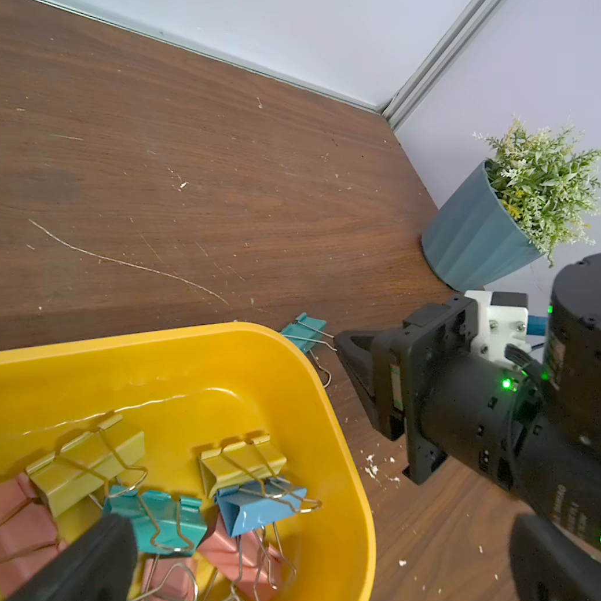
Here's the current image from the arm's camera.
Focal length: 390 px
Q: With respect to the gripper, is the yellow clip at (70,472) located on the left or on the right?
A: The yellow clip at (70,472) lies to the gripper's left.
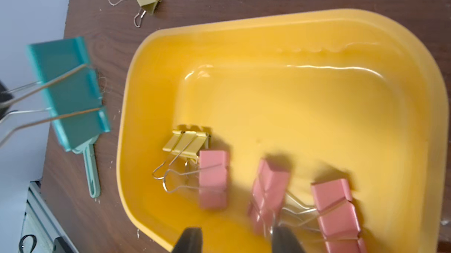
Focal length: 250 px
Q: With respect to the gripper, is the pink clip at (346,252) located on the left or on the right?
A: The pink clip at (346,252) lies to the gripper's right.
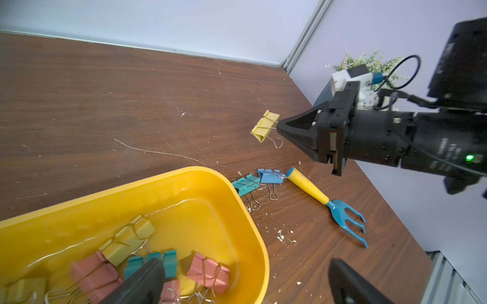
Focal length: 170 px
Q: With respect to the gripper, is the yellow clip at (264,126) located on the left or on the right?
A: The yellow clip at (264,126) lies to the gripper's right.
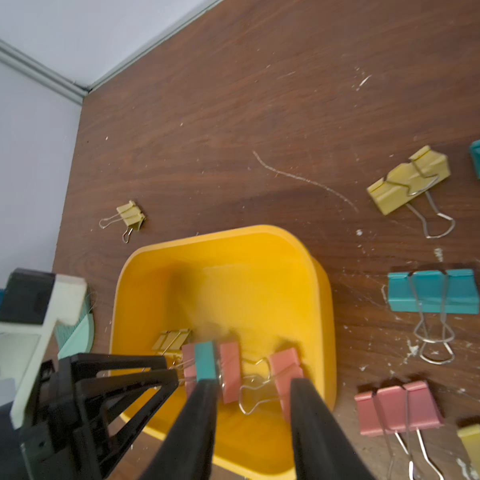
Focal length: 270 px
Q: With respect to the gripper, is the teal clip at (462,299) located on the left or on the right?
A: The teal clip at (462,299) lies to the gripper's right.
